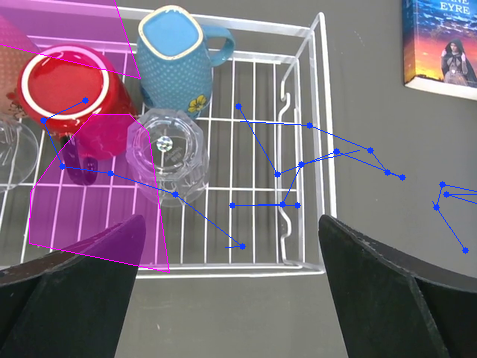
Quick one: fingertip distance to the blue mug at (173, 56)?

Straight-line range from the fingertips to the blue mug at (173, 56): 0.167 m.

